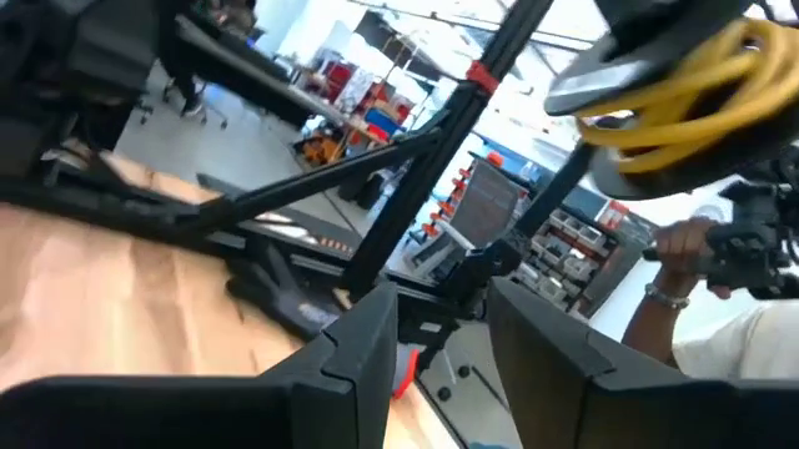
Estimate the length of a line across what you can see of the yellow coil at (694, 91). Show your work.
Actual size ≈ 2.2 cm
Opposite edges: (679, 65), (721, 137)
Size in pixels = √((721 − 679)² + (137 − 65)²) = 83 px
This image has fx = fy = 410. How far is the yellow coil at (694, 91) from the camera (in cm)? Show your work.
Distance from the camera = focal length × actual size / size in pixels = 410 × 2.2 / 83 = 10.9 cm
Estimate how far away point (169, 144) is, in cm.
277.8
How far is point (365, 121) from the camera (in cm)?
449.0
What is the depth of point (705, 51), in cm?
10.4
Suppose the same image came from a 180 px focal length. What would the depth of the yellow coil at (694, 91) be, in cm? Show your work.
Distance from the camera = focal length × actual size / size in pixels = 180 × 2.2 / 83 = 4.8 cm
